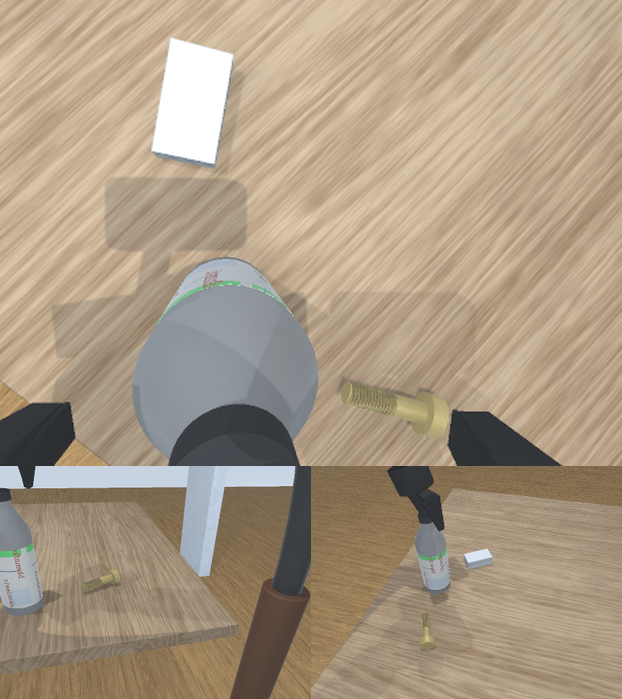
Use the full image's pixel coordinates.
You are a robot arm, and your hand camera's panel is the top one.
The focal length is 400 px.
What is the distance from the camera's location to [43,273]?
249 mm

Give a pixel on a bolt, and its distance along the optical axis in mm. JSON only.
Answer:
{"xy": [419, 412], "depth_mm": 286}

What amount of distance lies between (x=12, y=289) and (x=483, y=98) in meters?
0.357

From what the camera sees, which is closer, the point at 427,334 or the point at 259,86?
the point at 259,86

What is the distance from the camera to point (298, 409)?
11.9cm

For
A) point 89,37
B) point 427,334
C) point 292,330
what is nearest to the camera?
point 292,330

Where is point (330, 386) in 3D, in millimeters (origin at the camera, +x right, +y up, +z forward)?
(15, -115, 294)

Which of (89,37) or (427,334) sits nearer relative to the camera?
(89,37)

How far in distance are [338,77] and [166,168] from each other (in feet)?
0.447

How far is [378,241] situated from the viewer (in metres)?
0.299

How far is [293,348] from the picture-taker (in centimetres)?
13.1

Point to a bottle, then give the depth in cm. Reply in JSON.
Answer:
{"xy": [220, 370], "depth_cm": 10.8}

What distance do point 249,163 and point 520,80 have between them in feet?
0.735

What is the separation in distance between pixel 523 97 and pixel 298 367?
0.982 ft

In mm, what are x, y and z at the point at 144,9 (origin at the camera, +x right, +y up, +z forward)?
(-108, 144, 257)

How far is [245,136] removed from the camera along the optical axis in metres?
0.274

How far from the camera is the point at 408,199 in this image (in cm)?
30.3

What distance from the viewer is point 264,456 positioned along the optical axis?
0.082 meters

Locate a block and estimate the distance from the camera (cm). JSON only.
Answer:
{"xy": [193, 104], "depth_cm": 24.2}

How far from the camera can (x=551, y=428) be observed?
33.9cm
